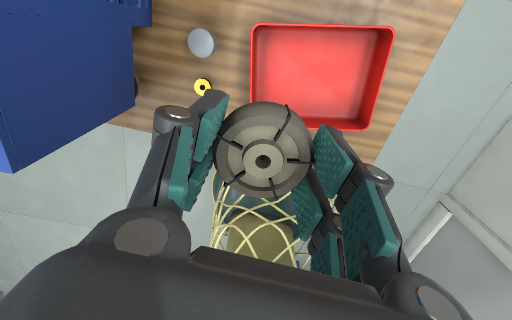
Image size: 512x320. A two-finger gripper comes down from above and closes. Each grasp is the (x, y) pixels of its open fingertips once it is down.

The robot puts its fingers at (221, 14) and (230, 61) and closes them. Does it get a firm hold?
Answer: No

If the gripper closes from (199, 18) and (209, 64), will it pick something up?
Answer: Yes

